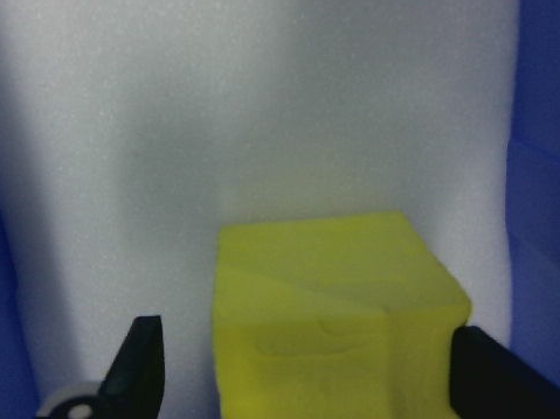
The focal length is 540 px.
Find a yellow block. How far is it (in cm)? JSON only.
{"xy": [337, 313], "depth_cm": 13.2}
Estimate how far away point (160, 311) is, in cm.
19.1
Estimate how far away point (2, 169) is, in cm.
17.5
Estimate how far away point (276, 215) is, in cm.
18.4
